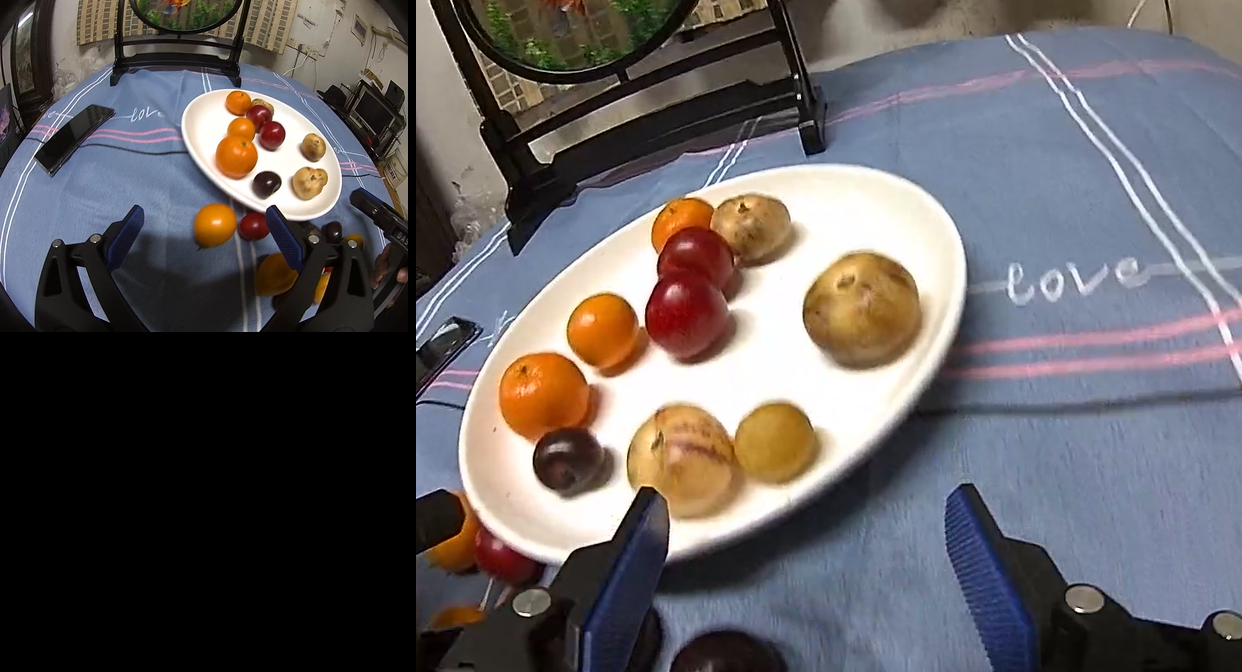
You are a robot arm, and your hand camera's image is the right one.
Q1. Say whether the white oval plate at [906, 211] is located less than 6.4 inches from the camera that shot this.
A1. No.

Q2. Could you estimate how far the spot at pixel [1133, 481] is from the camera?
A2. Roughly 14.1 centimetres.

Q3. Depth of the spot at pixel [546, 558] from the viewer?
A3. Roughly 14.5 centimetres.

